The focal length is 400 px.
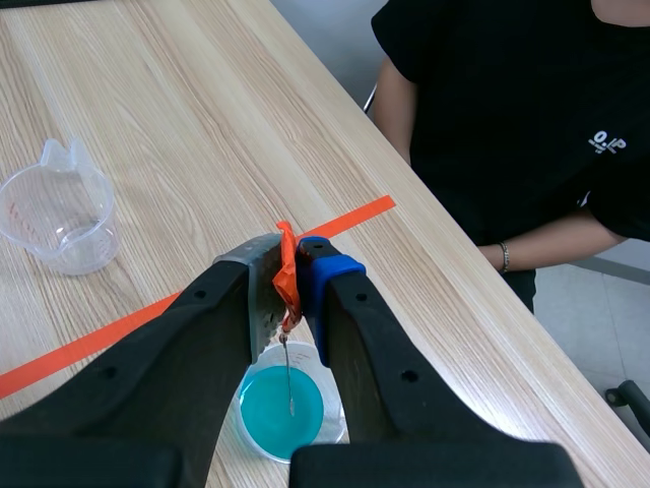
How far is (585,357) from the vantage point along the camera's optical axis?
1364 mm

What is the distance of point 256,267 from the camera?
0.105 meters

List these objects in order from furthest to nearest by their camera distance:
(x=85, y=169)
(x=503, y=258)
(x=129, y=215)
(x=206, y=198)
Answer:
(x=503, y=258) > (x=206, y=198) > (x=129, y=215) > (x=85, y=169)

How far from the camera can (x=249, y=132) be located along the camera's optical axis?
1.809 ft

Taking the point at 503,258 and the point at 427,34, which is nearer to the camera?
the point at 427,34

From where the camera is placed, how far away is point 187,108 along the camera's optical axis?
0.546m

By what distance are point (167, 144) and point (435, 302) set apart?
15.57 inches

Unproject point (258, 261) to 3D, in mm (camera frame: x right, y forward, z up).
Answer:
(-20, 107, -5)

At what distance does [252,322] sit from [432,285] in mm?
426

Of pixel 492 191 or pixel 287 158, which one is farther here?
pixel 492 191

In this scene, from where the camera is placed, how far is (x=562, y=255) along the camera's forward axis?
2.262 feet

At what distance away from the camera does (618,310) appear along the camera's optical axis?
1.499m

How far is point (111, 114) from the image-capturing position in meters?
0.512

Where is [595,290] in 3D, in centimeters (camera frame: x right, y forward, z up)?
(101.9, 151.4, -18.5)

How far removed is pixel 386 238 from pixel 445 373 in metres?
0.179

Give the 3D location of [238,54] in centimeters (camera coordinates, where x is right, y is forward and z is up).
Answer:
(-14.6, 61.9, 29.4)

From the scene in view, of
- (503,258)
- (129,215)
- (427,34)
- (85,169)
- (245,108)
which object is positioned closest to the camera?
(85,169)

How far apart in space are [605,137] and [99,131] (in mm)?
657

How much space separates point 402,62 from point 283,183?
1.055 ft

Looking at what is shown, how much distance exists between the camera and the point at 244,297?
100 mm

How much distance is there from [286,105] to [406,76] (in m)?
0.227

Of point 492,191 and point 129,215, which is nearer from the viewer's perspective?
point 129,215

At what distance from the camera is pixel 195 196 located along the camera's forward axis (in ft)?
1.588
